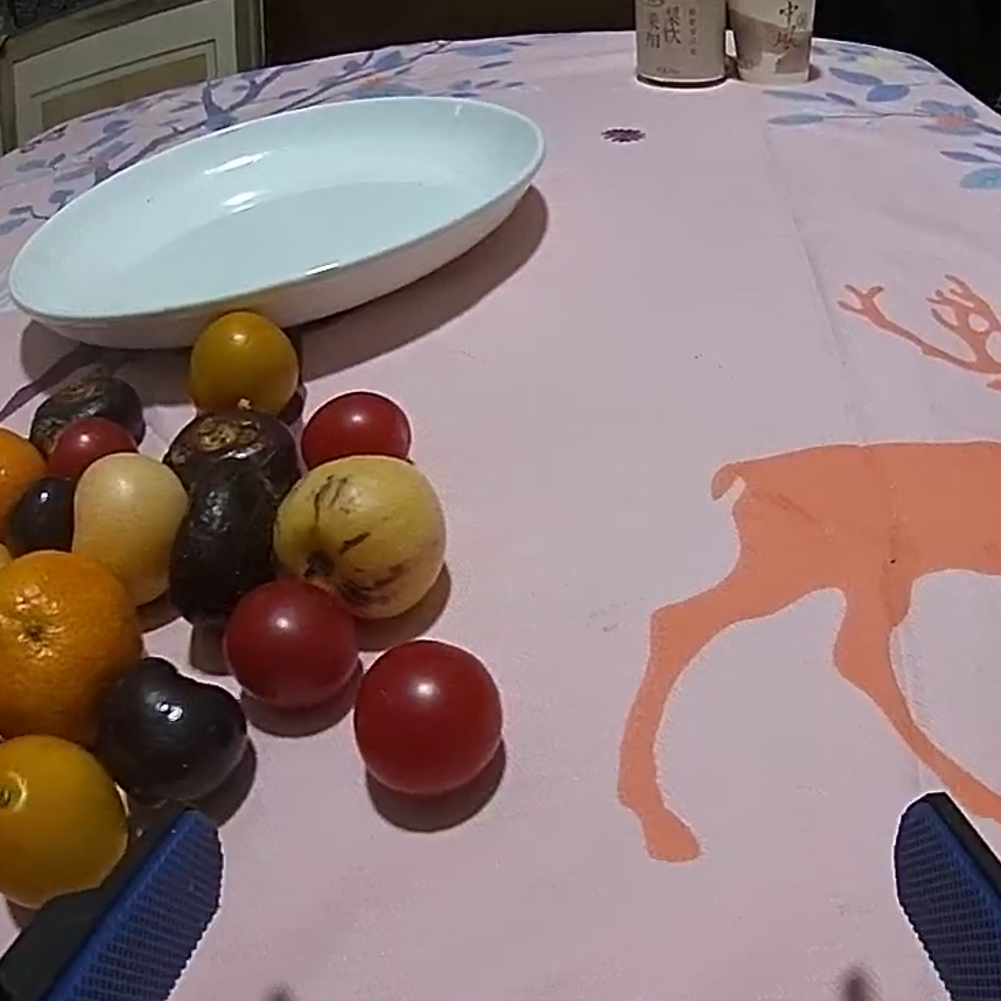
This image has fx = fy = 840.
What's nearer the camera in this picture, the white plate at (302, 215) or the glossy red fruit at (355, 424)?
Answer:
The glossy red fruit.
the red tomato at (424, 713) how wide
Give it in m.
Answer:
~0.030 meters.
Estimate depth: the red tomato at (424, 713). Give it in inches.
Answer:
~6.3 inches.
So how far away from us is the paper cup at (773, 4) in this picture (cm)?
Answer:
~47.8 centimeters.
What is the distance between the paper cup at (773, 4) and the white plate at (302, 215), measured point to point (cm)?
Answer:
~36.7 centimeters.
